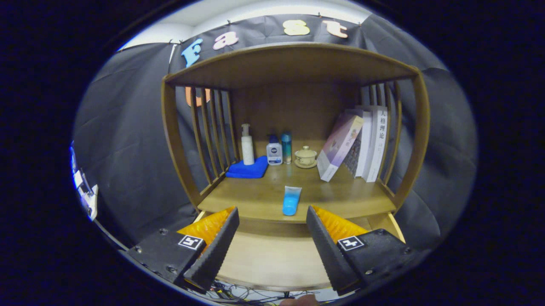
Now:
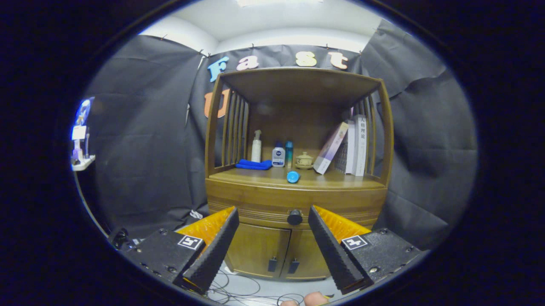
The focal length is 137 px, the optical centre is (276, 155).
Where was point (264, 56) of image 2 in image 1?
[244, 30]
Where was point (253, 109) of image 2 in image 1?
[236, 96]
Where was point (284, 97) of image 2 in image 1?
[271, 79]
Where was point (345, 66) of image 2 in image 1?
[344, 35]
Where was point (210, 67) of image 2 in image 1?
[184, 53]
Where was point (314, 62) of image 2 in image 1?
[306, 30]
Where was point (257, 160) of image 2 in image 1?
[250, 160]
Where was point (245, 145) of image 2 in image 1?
[234, 141]
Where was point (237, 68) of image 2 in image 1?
[214, 47]
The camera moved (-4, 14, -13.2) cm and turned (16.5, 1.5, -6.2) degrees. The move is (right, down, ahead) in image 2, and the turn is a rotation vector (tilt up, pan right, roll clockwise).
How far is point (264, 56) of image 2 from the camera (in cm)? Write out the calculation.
Same point in image 1: (244, 30)
Lens distortion: too large to triangulate
Depth ~ 106.6 cm
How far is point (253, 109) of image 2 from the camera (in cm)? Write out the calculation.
Same point in image 1: (236, 96)
Lens distortion: too large to triangulate
Depth ~ 69.7 cm
